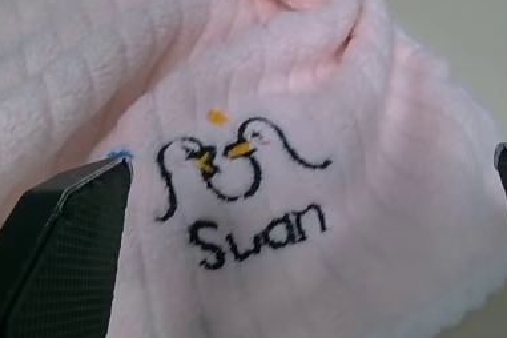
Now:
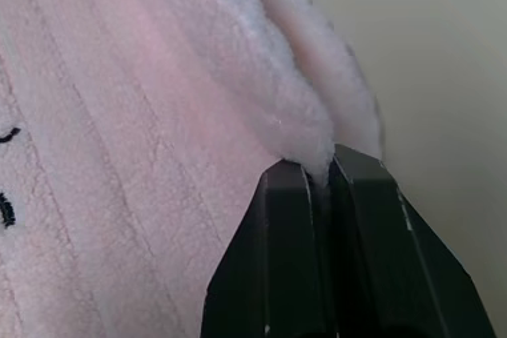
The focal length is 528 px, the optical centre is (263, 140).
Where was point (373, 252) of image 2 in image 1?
on the gripper
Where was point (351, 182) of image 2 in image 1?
on the gripper
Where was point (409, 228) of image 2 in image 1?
on the gripper
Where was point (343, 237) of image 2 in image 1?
on the gripper
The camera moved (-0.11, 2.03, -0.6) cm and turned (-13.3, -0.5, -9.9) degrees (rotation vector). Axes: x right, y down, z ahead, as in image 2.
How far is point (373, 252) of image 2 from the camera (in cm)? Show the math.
Same point in image 1: it moves with the camera, so can't triangulate
Estimated depth ≈ 6.4 cm
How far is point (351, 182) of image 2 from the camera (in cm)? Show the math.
Same point in image 1: it moves with the camera, so can't triangulate
Estimated depth ≈ 7.4 cm
